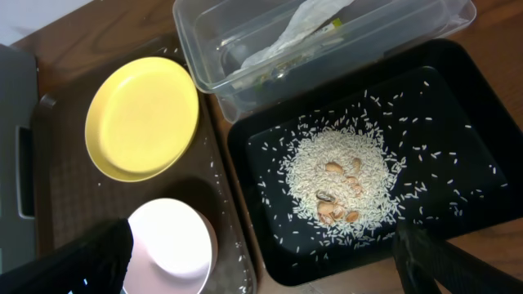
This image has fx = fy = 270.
Suppose you trimmed away the right half of the picture. Would most of the brown tray at x=80, y=198 remain? Answer: yes
To centre the white bowl at x=175, y=248 in the photo, should the camera be panned right or left? Answer: left
Suppose a robot must pull the white bowl at x=175, y=248, not push it, so it lines up with the image centre. Which side of the white bowl at x=175, y=248 should the gripper hold, left or right? Answer: right
